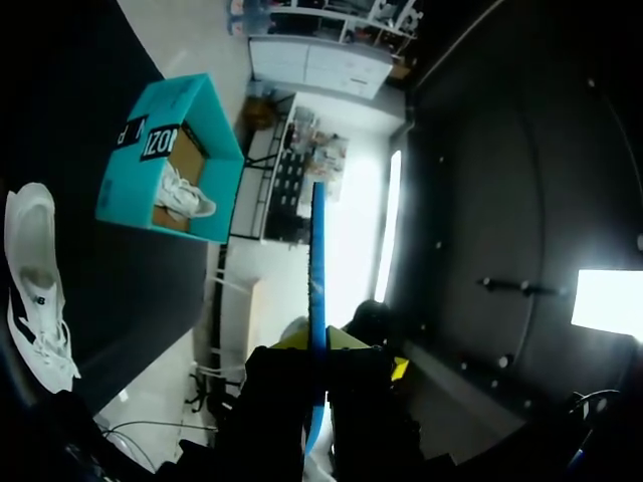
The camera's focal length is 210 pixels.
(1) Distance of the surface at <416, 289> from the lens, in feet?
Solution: about 10.2 ft
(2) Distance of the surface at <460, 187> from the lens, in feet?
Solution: about 8.2 ft
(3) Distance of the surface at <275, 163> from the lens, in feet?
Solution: about 8.8 ft
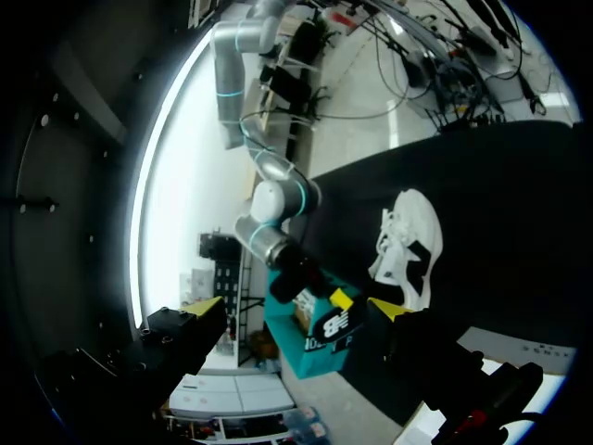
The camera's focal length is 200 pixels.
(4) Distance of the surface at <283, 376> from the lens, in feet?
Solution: about 8.6 ft
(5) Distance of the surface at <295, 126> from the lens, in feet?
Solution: about 11.6 ft
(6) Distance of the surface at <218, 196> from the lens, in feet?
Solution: about 9.8 ft
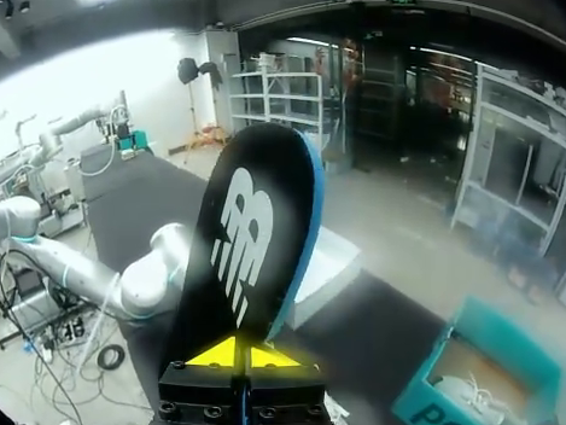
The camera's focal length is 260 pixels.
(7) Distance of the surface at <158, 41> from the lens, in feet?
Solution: about 11.3 ft
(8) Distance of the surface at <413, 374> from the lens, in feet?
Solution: about 1.5 ft
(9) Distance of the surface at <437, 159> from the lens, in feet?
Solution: about 13.8 ft
